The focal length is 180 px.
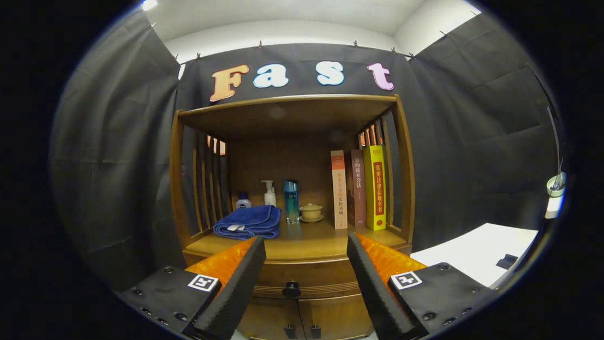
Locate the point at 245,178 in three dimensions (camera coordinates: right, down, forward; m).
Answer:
(-0.233, 0.042, 0.714)

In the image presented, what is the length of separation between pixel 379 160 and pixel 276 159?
1.336 ft

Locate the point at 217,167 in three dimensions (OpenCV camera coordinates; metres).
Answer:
(-0.311, -0.010, 0.607)

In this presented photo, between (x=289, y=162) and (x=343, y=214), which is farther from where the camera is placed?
(x=289, y=162)

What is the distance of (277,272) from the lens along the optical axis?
324mm

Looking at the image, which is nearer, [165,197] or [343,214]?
[343,214]

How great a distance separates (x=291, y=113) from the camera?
1.508ft

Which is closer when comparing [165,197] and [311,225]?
[311,225]

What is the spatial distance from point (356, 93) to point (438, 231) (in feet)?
4.498

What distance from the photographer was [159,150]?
0.853m

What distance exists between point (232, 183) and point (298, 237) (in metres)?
0.391

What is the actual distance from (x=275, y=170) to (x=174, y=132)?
1.427 ft

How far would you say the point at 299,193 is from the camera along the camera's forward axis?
28.12 inches

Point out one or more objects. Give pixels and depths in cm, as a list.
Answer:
- drawer knob [291, 288]: 29.5 cm
- wooden cabinet [291, 204]: 65.5 cm

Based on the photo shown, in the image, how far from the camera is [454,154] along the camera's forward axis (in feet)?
3.420

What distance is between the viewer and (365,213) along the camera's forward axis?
0.535 meters

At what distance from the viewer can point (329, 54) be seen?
1167 millimetres

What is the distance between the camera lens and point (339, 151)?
55.2cm
